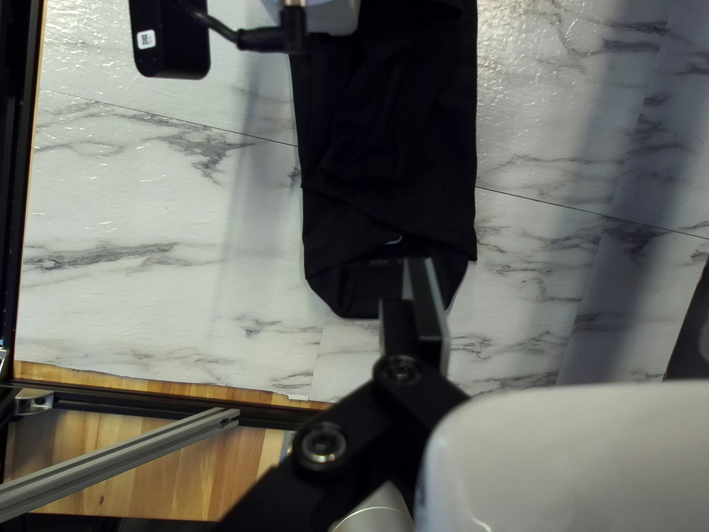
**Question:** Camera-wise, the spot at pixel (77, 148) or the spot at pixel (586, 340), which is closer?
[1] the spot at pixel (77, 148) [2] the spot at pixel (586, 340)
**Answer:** 1

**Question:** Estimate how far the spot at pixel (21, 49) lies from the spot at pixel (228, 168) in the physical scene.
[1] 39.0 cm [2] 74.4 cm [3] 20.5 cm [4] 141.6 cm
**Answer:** 3

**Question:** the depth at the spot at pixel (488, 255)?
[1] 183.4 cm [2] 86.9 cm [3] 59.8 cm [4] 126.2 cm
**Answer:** 3

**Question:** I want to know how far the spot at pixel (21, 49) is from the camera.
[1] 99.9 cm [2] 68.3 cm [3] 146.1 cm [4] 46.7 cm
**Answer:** 4

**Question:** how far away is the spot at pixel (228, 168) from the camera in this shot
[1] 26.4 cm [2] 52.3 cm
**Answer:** 2

